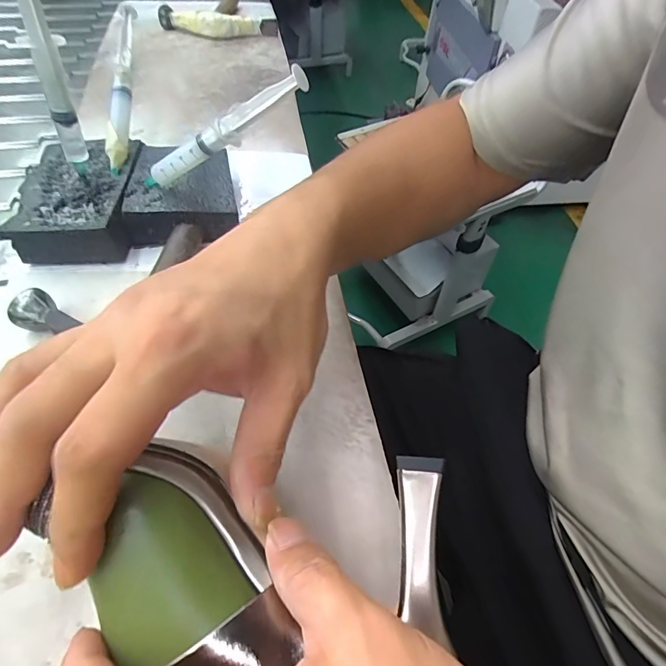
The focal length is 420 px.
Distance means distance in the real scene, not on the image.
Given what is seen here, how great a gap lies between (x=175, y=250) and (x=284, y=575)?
247mm

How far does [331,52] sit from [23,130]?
2.193 metres

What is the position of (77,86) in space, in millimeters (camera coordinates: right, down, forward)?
(-408, -393, 664)

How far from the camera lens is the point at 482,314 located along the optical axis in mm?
1217

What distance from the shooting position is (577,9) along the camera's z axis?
0.257m

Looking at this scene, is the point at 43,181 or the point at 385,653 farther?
the point at 43,181

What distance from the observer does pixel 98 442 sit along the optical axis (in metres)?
0.132

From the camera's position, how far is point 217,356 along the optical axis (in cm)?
15.2

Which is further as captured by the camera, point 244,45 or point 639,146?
point 244,45

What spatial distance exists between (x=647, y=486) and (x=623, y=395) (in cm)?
5.3

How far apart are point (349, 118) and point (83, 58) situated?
1582 mm

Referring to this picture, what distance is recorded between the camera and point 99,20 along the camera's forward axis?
31.14 inches

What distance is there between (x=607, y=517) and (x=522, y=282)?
1.063m

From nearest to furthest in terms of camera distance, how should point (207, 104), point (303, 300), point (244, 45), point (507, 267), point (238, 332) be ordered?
point (238, 332) < point (303, 300) < point (207, 104) < point (244, 45) < point (507, 267)

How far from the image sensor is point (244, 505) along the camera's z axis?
17.2 centimetres

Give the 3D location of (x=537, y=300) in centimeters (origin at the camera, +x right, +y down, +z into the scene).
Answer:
(60.0, -9.6, 122.2)

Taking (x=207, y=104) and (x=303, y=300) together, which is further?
(x=207, y=104)

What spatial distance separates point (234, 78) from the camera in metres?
0.544

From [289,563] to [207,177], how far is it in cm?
30.6

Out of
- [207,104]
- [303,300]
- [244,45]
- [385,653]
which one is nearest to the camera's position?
[385,653]

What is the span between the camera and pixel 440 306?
111.0 centimetres

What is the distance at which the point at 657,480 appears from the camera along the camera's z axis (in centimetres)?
23.3

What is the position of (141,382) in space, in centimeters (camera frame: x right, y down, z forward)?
(-6.4, 1.6, 13.9)
